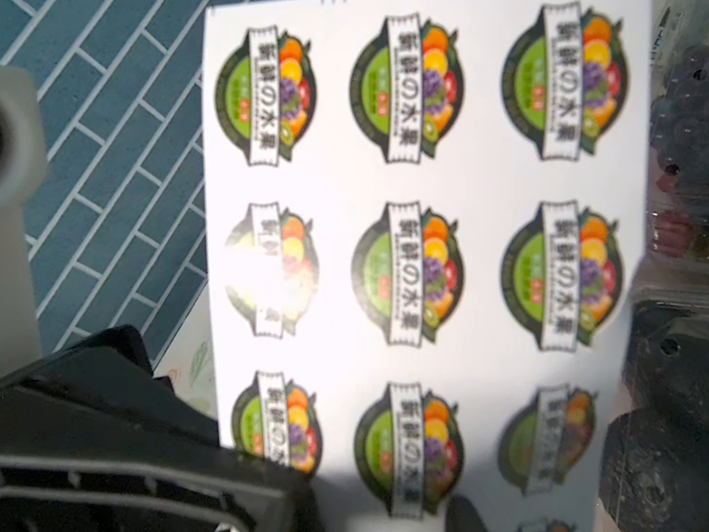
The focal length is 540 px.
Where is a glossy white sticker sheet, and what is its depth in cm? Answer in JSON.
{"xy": [421, 255], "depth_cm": 8.8}
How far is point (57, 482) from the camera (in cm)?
10.1
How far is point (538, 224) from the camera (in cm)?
8.5
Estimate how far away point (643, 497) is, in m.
0.238
